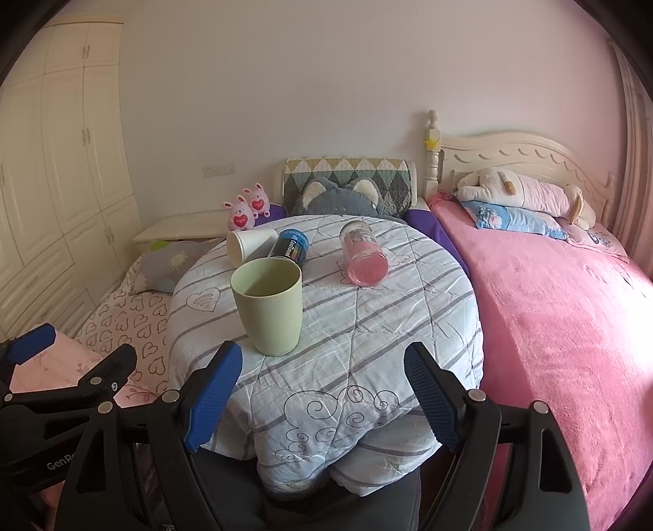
Can the camera see the white paper cup right now? Format: JSON
=> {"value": true}
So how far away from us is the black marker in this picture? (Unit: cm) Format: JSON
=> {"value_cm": null}
Depth of the surface at <438, 140> from the viewer? (Unit: cm) Format: JSON
=> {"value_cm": 110.6}
what depth is the surface at <236, 394> at
(Unit: cm) Format: JSON
=> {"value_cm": 26.3}
Point to a blue can, then give the depth in cm. Format: JSON
=> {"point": [291, 249], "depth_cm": 41.6}
Tell me the distance from the viewpoint to the pale green cup. (Unit: cm) Format: JSON
=> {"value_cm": 24.6}
